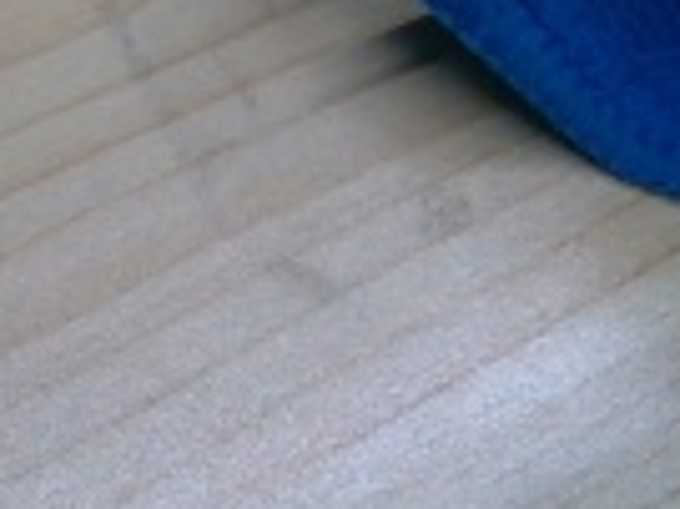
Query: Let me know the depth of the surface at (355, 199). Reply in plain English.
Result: Relative to the camera, the surface at (355, 199) sits at a depth of 11.3 cm.
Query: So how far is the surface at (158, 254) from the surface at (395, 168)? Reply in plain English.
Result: The surface at (158, 254) and the surface at (395, 168) are 2.6 cm apart.
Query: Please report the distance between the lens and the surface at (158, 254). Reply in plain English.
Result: The camera sees the surface at (158, 254) at a depth of 10.8 cm.
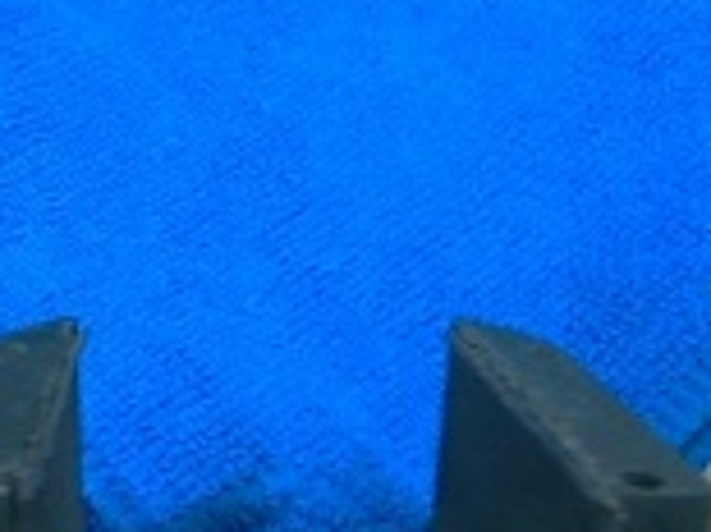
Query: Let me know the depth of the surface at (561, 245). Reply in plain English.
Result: Relative to the camera, the surface at (561, 245) sits at a depth of 15.0 cm.
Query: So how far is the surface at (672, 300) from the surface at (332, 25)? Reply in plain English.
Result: The surface at (672, 300) and the surface at (332, 25) are 7.4 cm apart.
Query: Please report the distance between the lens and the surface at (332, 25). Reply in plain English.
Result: The camera sees the surface at (332, 25) at a depth of 17.7 cm.
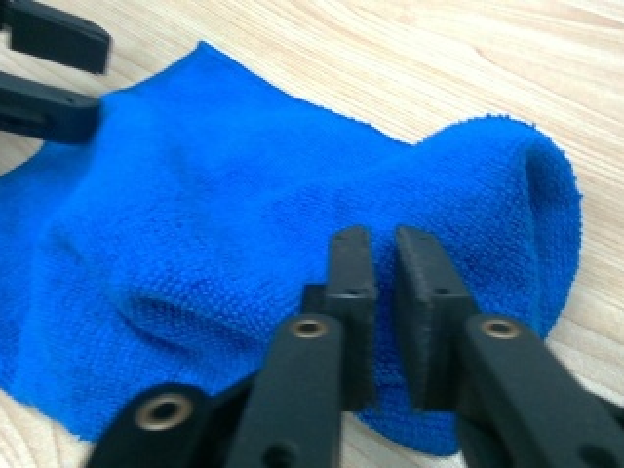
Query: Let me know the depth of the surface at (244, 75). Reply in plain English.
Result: Relative to the camera, the surface at (244, 75) sits at a depth of 22.0 cm.
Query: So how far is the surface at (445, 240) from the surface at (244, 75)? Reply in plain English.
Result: The surface at (445, 240) and the surface at (244, 75) are 15.9 cm apart.
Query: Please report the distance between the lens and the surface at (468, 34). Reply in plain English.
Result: The camera sees the surface at (468, 34) at a depth of 21.2 cm.
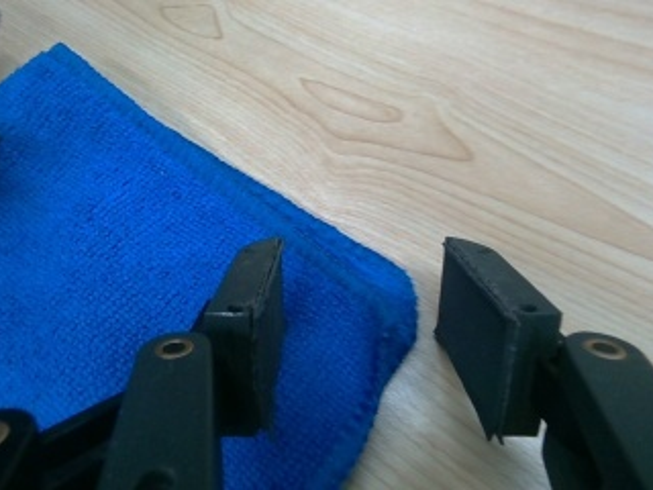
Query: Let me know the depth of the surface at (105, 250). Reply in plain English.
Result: Relative to the camera, the surface at (105, 250) sits at a depth of 10.1 cm.
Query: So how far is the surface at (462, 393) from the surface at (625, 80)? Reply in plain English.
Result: The surface at (462, 393) and the surface at (625, 80) are 11.4 cm apart.
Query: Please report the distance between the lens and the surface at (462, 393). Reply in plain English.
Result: The camera sees the surface at (462, 393) at a depth of 10.3 cm.
